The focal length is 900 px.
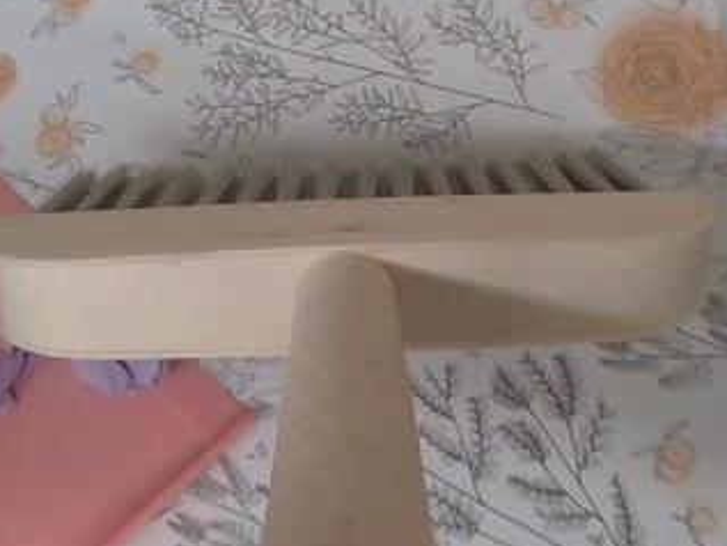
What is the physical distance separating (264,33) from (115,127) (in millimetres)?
63

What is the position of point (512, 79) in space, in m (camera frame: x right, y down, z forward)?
(0.051, -0.066, 0.313)

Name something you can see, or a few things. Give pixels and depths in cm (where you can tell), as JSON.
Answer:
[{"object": "cream brush", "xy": [340, 262], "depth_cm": 16.9}, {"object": "lilac scrap", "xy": [19, 365]}]

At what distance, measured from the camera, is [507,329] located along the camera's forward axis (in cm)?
18.0

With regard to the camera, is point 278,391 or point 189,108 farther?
point 189,108

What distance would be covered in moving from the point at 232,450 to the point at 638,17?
0.201 m

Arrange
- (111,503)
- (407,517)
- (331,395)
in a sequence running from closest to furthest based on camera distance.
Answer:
(407,517) < (331,395) < (111,503)

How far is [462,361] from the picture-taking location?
0.927 feet

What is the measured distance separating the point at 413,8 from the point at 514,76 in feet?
0.147

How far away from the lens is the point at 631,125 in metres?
0.304

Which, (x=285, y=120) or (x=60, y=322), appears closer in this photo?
(x=60, y=322)

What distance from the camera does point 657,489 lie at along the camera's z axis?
265 millimetres

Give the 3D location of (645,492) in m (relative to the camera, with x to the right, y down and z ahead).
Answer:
(0.084, 0.065, 0.265)

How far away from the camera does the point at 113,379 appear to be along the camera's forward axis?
279 mm

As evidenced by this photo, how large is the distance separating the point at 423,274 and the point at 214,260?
4.0cm

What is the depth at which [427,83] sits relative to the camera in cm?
31.5

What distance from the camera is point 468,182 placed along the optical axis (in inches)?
8.35

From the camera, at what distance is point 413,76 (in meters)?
0.316
